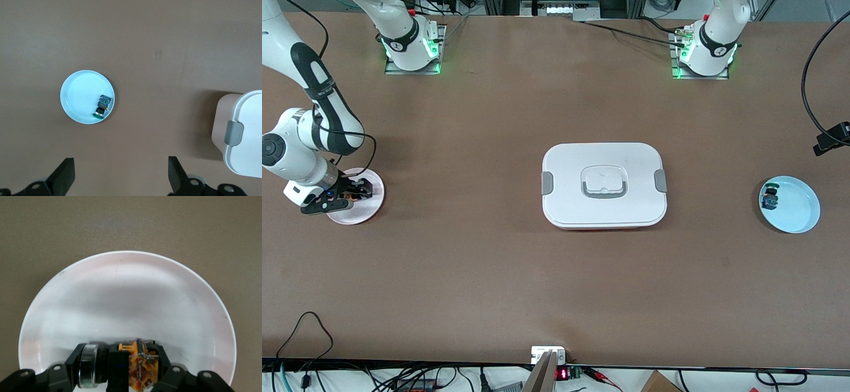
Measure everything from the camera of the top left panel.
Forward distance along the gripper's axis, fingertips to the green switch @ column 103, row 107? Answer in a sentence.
The along-axis distance from the fingertips to the green switch @ column 103, row 107 works out to 14.2 inches.
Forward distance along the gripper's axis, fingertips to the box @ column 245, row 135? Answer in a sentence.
The along-axis distance from the fingertips to the box @ column 245, row 135 works out to 9.5 inches.
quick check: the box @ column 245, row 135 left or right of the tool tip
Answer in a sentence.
To bring the tool in line with the box @ column 245, row 135, nudge it right.
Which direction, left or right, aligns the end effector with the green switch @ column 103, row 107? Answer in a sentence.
The green switch @ column 103, row 107 lies to the gripper's left.
